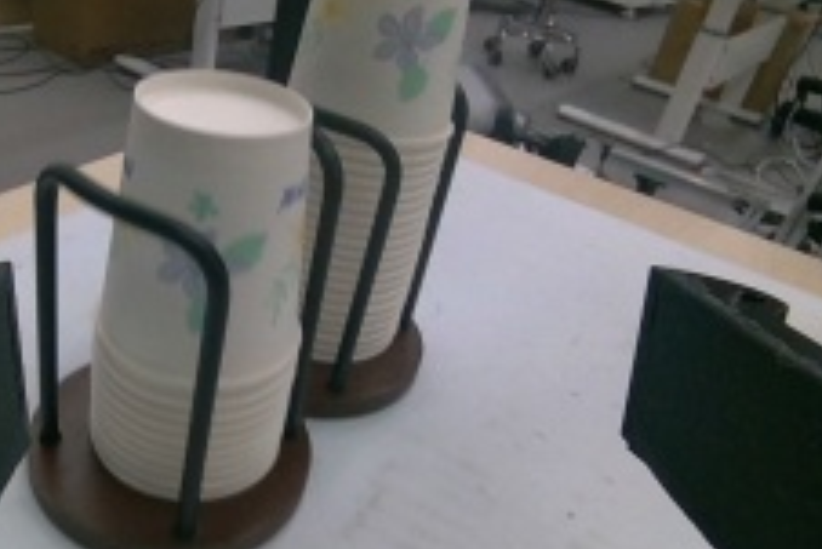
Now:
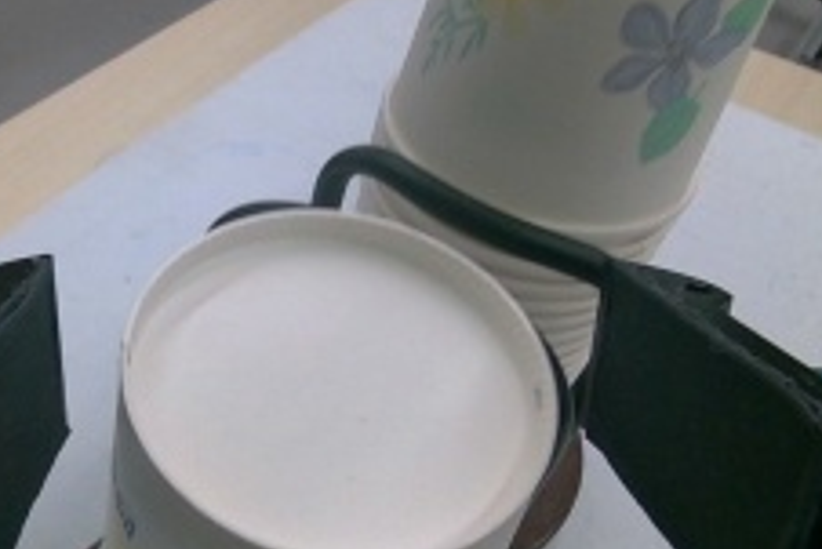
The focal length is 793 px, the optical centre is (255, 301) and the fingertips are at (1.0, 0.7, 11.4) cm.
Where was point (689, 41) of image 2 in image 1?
[411, 35]
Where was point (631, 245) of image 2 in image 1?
[408, 156]
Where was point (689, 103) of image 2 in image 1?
[420, 70]
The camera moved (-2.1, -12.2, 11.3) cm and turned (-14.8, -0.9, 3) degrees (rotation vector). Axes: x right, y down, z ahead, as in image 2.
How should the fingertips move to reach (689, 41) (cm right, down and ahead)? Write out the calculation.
Same point in image 1: (411, 35)
Lens distortion: small
With the camera's turn undone = (411, 35) rotated by (14.8, 0.9, -3) degrees = (424, -232)
Disparity in y = -232 - 41 = -273 px
Pixels from centre = -232 - 301 = -533 px
Depth = (focal length * move down - pixels from centre * move ahead) / disparity = (793 * (-12.2) - (-533) * 11.3) / (-273) = (-9674.6 - (-6022.9)) / (-273) = -3651.7 / (-273) = 13.4 cm
Right of the camera = (x - centre x) * depth / focal length = (689 - 255) * 13.4 / 793 = 7.3 cm
Down from the camera = (y - centre y) * depth / focal length = (41 - 301) * 13.4 / 793 = -4.4 cm
Offset = (right, down, depth) - fingertips = (7.3, -4.4, 13.4) - (1.0, 0.7, 11.4) = (6.3, -5.1, 2.0) cm
Is that point where the fingertips would close? no
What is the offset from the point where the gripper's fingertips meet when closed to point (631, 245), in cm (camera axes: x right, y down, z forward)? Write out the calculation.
Same point in image 1: (408, 156)
Lens distortion: small
With the camera's turn undone = (408, 156) rotated by (14.8, 0.9, -3) degrees = (421, -82)
Disparity in y = -82 - 245 = -327 px
Pixels from centre = -82 - 301 = -383 px
Depth = (focal length * move down - pixels from centre * move ahead) / disparity = (793 * (-12.2) - (-383) * 11.3) / (-327) = (-9674.6 - (-4327.9)) / (-327) = -5346.7 / (-327) = 16.4 cm
Right of the camera = (x - centre x) * depth / focal length = (631 - 255) * 16.4 / 793 = 7.8 cm
Down from the camera = (y - centre y) * depth / focal length = (245 - 301) * 16.4 / 793 = -1.2 cm
Offset = (right, down, depth) - fingertips = (7.8, -1.2, 16.4) - (1.0, 0.7, 11.4) = (6.8, -1.9, 5.0) cm
Is that point where the fingertips would close? no
